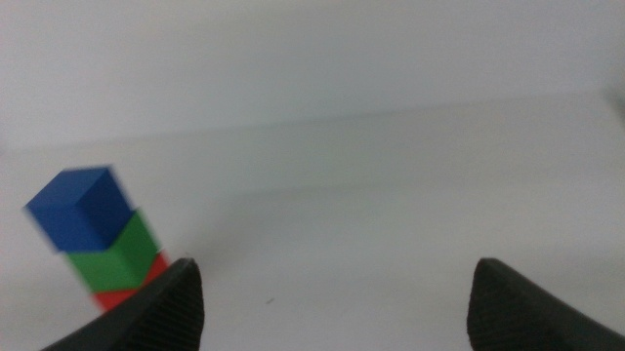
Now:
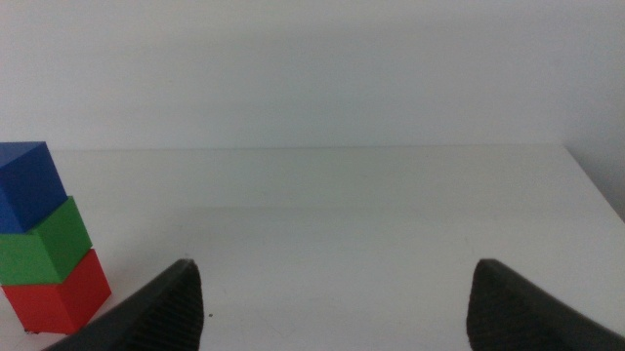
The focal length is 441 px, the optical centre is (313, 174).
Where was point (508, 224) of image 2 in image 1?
[543, 187]
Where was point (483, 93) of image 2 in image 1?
[512, 49]
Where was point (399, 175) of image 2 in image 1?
[432, 143]
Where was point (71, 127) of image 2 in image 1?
[115, 126]
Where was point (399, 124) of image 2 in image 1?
[428, 89]
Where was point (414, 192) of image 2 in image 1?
[448, 161]
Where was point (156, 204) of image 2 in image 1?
[207, 196]
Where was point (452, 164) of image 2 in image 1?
[484, 126]
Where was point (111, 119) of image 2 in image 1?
[151, 115]
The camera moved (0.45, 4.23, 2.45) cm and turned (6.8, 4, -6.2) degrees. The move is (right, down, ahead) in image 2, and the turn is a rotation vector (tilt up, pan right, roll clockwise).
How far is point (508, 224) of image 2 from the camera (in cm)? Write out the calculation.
In image 1: (543, 187)
Lens distortion: small
With the camera's turn undone = (543, 187) rotated by (-6.8, -4, 6.2) degrees = (503, 261)
Disparity in y = 261 - 224 = 37 px
Pixels from centre = 261 - 174 = 87 px
Depth = (focal length * move down - pixels from centre * move ahead) / disparity = (441 * 4.23 - 87 * 2.45) / 37 = (1865.43 - 213.15) / 37 = 1652.28 / 37 = 44.7 cm
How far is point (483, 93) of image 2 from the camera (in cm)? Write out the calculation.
In image 1: (512, 49)
Lens distortion: small
With the camera's turn undone = (512, 49) rotated by (-6.8, -4, 6.2) degrees = (481, 126)
Disparity in y = 126 - 93 = 33 px
Pixels from centre = 126 - 174 = -48 px
Depth = (focal length * move down - pixels from centre * move ahead) / disparity = (441 * 4.23 - (-48) * 2.45) / 33 = (1865.43 - (-117.6)) / 33 = 1983.03 / 33 = 60.1 cm
